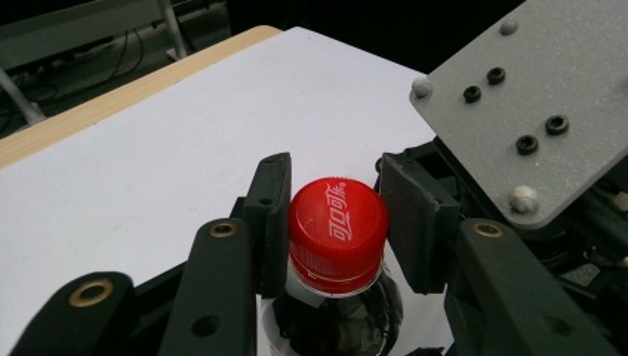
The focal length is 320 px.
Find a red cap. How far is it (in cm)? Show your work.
Pixel: (338, 214)
Opposite edges: (338, 178), (338, 292)
Apparent size = 292 - 178 = 114 px
Actual size ≈ 3.7 cm
Distance = focal length * actual size / apparent size = 320 * 3.7 / 114 = 10.4 cm
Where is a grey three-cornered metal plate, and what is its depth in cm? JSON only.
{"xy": [559, 49], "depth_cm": 8.6}
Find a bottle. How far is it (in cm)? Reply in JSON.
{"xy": [333, 315], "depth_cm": 10.7}
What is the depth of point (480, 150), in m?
0.093
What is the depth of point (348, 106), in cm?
44.5
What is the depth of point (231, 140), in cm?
39.9
